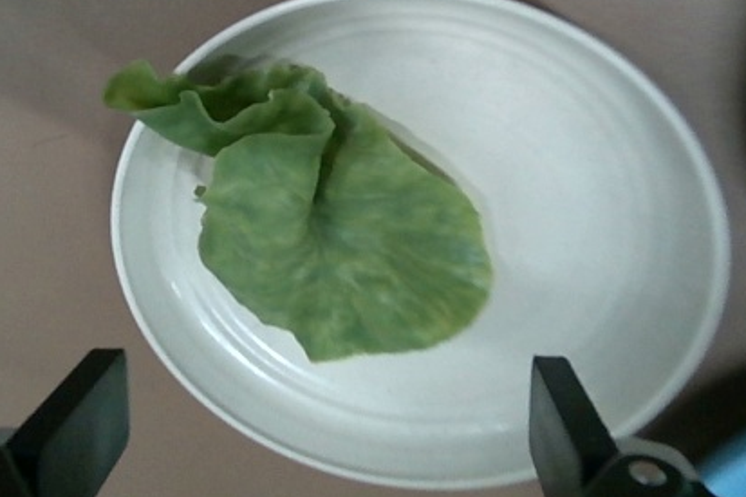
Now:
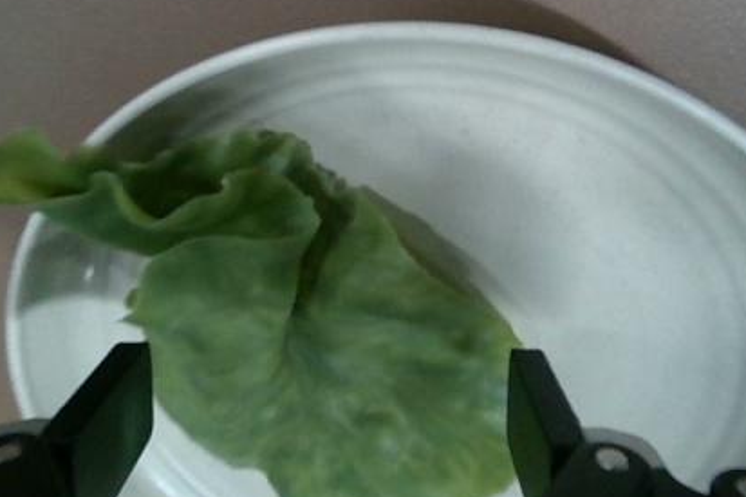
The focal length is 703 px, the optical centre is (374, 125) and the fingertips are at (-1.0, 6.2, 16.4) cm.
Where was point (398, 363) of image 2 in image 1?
[391, 234]
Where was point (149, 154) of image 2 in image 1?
[215, 80]
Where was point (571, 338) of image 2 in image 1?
[515, 211]
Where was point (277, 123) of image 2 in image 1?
[301, 59]
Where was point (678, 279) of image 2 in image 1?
[586, 164]
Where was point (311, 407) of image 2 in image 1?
[328, 271]
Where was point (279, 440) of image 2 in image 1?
[304, 299]
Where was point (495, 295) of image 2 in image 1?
[458, 179]
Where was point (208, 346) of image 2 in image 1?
[257, 216]
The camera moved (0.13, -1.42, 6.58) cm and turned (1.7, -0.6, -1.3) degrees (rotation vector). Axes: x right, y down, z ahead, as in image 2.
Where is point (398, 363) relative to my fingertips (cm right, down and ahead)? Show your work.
In image 1: (391, 234)
Lens distortion: small
Without the rotation = (391, 234) rotated by (-1.7, 0.6, 1.3) degrees = (396, 256)
Shift in y = 256 − 363 = -107 px
Pixels from centre = 256 − 125 = 131 px
Depth = (focal length × move down − pixels from centre × move ahead) ÷ shift = (703 × (-1.42) − 131 × 6.58) ÷ (-107) = (-998.26 − 861.98) ÷ (-107) = -1860.24 ÷ (-107) = 17.4 cm
Right of the camera = (x − centre x) × depth ÷ focal length = (398 − 374) × 17.4 ÷ 703 = 0.6 cm
Down from the camera = (y − centre y) × depth ÷ focal length = (363 − 125) × 17.4 ÷ 703 = 5.9 cm
From the fingertips = (right, down, depth) − fingertips = (0.6, 5.9, 17.4) − (-1.0, 6.2, 16.4) = (1.6, -0.3, 1.0) cm
Would closing now pinch that exact spot? maybe
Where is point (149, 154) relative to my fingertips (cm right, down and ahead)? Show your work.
In image 1: (215, 80)
Lens distortion: small
Without the rotation = (215, 80) rotated by (-1.7, 0.6, 1.3) degrees = (224, 97)
Shift in x = 224 − 149 = 75 px
Pixels from centre = 224 − 374 = -150 px
Depth = (focal length × move right − pixels from centre × move ahead) ÷ shift = (703 × 0.13 − (-150) × 6.58) ÷ 75 = (91.39 − (-987)) ÷ 75 = 1078.39 ÷ 75 = 14.4 cm
Right of the camera = (x − centre x) × depth ÷ focal length = (149 − 374) × 14.4 ÷ 703 = -4.6 cm
Down from the camera = (y − centre y) × depth ÷ focal length = (154 − 125) × 14.4 ÷ 703 = 0.6 cm
From the fingertips = (right, down, depth) − fingertips = (-4.6, 0.6, 14.4) − (-1.0, 6.2, 16.4) = (-3.6, -5.6, -2.0) cm
Would closing now pinch that exact spot? no
